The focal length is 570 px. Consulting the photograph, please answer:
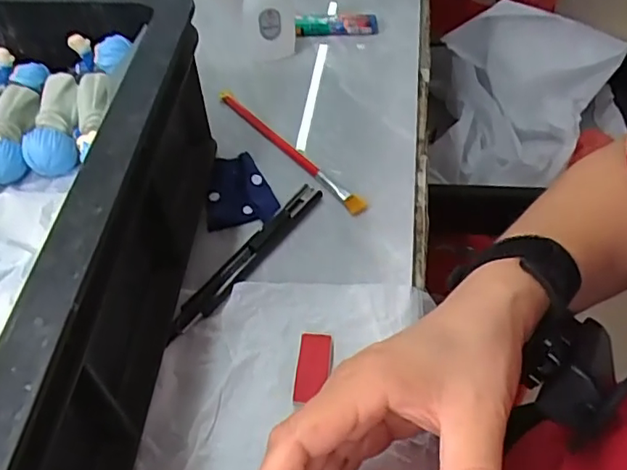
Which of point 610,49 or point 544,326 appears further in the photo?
point 610,49

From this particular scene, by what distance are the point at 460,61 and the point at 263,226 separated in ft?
1.171

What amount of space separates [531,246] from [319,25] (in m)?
0.277

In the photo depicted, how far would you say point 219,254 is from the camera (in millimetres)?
363

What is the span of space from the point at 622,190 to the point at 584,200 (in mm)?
25

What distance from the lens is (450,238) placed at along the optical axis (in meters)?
0.644

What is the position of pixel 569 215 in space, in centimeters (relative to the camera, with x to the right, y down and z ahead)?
(13.9, -1.0, 31.3)

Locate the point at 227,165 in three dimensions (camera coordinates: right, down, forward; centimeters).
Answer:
(-6.0, -4.9, 40.3)

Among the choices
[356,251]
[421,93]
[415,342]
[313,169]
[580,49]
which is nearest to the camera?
[415,342]

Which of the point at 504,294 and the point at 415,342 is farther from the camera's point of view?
the point at 504,294

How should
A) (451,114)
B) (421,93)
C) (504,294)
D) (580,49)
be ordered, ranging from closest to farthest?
1. (504,294)
2. (421,93)
3. (580,49)
4. (451,114)

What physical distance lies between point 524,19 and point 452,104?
0.121 meters

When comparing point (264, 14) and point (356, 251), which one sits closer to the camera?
point (356, 251)

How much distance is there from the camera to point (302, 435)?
20.3 centimetres

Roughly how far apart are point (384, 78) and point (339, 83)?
0.035 metres

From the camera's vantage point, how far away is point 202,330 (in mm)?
325

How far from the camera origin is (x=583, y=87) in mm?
649

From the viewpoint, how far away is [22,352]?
0.607 ft

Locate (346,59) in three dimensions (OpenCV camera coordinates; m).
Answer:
(0.026, -0.139, 0.456)

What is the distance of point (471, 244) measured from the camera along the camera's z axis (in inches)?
25.22

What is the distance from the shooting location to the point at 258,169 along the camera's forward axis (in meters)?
0.402

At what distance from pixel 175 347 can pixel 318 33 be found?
29.1 centimetres

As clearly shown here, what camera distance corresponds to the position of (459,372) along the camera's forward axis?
22.2 centimetres
